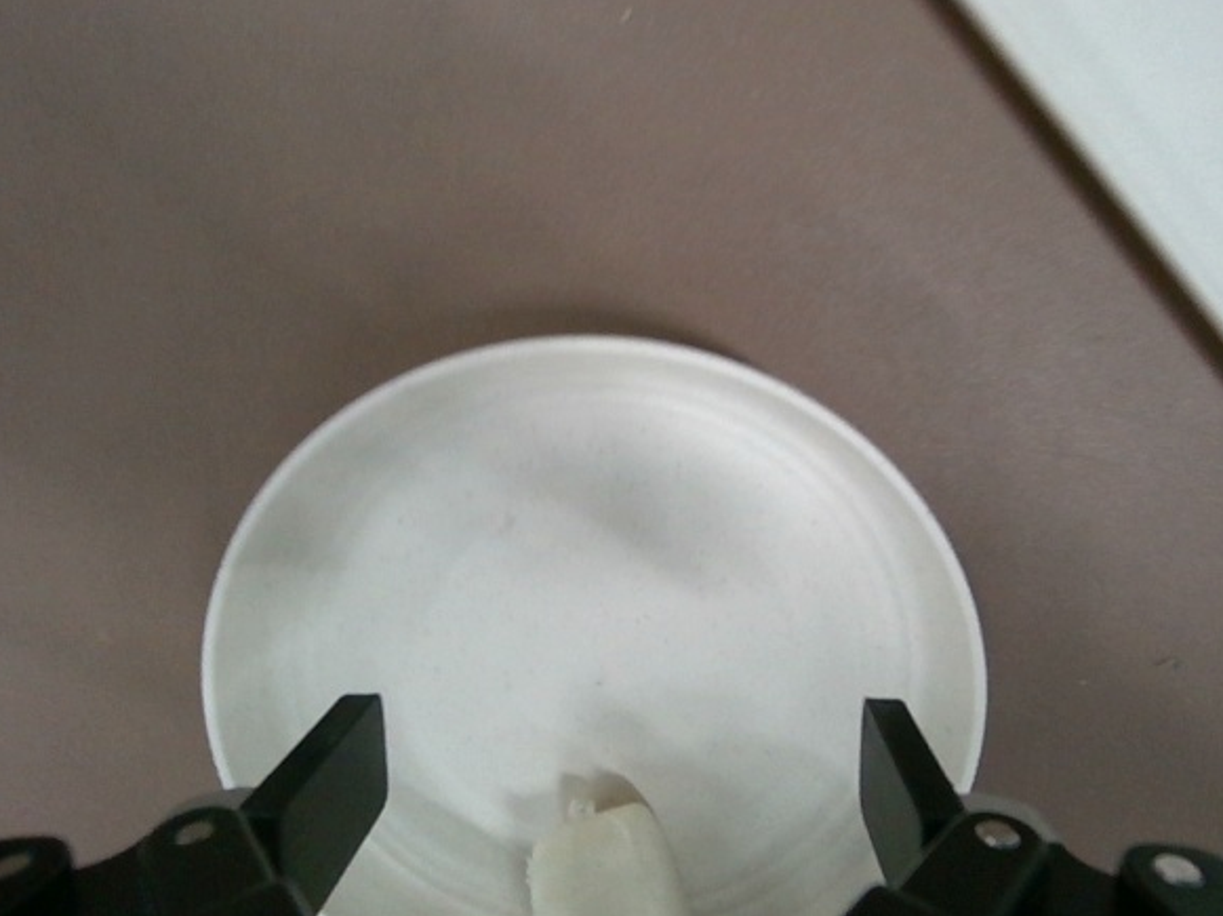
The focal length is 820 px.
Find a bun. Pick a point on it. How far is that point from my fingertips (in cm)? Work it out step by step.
Where the fingertips would meet: at (622, 747), depth ≈ 16.4 cm
Bun: at (605, 864), depth ≈ 21.8 cm
Forward = object depth - fingertip depth = 21.8 - 16.4 = 5.4 cm
Right of the fingertips ≈ -0.8 cm
Down from the fingertips ≈ 5.2 cm
Distance = √(forward² + right² + down²) = √(5.4² + (-0.8)² + 5.2²) = 7.5 cm
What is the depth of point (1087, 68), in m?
0.186
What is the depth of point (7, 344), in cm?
20.6
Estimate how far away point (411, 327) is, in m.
0.206
